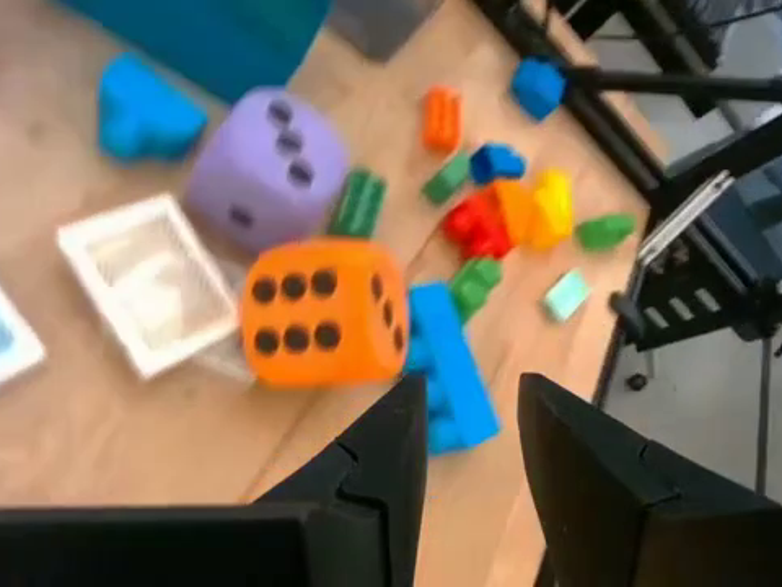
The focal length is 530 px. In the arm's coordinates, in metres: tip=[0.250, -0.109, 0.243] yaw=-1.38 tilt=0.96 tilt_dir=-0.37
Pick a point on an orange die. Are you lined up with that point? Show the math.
Orange die: pixel (323, 295)
Where the gripper would land if lowered vertically: (165, 479)
Gap right in the picture ≈ 0.042 m
Gap up in the picture ≈ 0.090 m
Picture right, in the arm's axes = (cos(yaw), sin(yaw)) = (cos(-1.38), sin(-1.38)) = (0.190, -0.982)
Picture up, in the arm's axes = (-sin(yaw), cos(yaw)) = (0.982, 0.190)
Move = gap right × picture right + gap up × picture up = 0.042 × (0.190, -0.982) + 0.090 × (0.982, 0.190) = (0.096, -0.024) m
Target = tip + move = (0.250, -0.109) + (0.096, -0.024) = (0.346, -0.133) m
Distance to move = √(0.096² + (-0.024)²) = 0.099 m
Lined up (within 0.02 m)? 0.099 ≥ 0.02, so no
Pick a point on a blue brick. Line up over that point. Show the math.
Blue brick: pixel (465, 423)
Where the gripper would land if lowered vertically: (165, 479)
Gap right in the picture ≈ 0.185 m
Gap up in the picture ≈ 0.046 m
Picture right, in the arm's axes = (cos(yaw), sin(yaw)) = (cos(-1.38), sin(-1.38)) = (0.190, -0.982)
Picture up, in the arm's axes = (-sin(yaw), cos(yaw)) = (0.982, 0.190)
Move = gap right × picture right + gap up × picture up = 0.185 × (0.190, -0.982) + 0.046 × (0.982, 0.190) = (0.080, -0.173) m
Target = tip + move = (0.250, -0.109) + (0.080, -0.173) = (0.330, -0.282) m
Distance to move = √(0.080² + (-0.173)²) = 0.191 m
Already lined up (within 0.02 m)? 0.191 ≥ 0.02, so no
